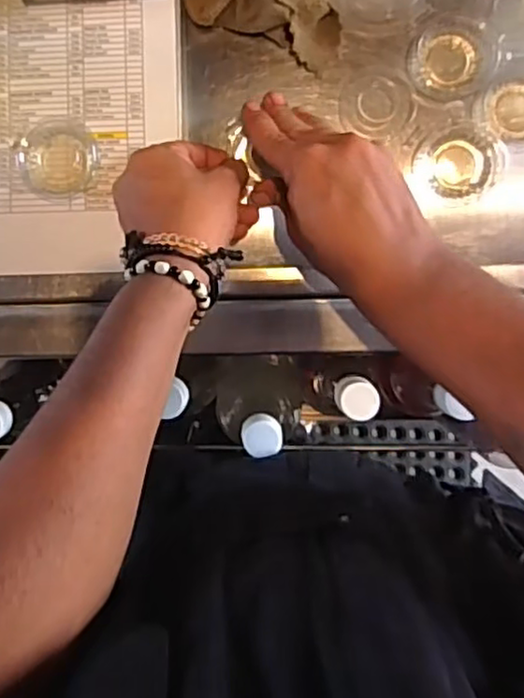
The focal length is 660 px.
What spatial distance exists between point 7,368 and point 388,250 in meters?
0.412

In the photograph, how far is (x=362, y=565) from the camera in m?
0.329

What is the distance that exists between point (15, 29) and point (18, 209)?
13.7cm

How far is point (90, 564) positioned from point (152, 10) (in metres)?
0.371

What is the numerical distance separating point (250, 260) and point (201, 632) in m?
0.275

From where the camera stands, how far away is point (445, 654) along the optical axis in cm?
28.1

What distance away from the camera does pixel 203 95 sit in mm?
491

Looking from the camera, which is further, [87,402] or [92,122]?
[92,122]

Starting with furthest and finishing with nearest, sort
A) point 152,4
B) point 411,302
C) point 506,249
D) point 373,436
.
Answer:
1. point 373,436
2. point 506,249
3. point 152,4
4. point 411,302

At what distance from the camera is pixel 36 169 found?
1.484 ft

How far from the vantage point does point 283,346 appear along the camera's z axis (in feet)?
1.591

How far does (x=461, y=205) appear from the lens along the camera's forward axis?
0.507 meters

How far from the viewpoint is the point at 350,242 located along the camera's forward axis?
0.387m

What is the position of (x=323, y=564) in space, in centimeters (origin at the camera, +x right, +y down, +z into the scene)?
(2.6, 9.4, 32.5)

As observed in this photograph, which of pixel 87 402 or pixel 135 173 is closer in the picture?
pixel 87 402

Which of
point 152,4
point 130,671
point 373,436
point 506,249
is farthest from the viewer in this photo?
point 373,436

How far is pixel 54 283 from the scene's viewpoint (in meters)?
0.471

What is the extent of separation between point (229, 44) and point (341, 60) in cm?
8.6

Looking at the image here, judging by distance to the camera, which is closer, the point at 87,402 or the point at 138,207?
the point at 87,402

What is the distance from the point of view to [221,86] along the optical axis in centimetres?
49.0

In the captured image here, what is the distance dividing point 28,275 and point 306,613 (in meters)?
0.299

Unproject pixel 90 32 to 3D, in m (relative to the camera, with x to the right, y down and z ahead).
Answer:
(-0.127, -0.235, 0.451)

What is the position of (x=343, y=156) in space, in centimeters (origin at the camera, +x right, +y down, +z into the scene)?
(4.9, -11.5, 38.7)
